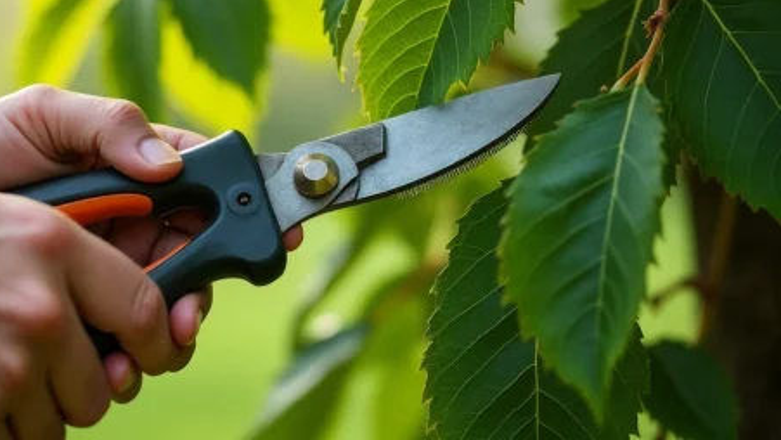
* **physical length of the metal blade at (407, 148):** 114 mm
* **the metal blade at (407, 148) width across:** 26 mm
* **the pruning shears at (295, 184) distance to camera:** 768 mm
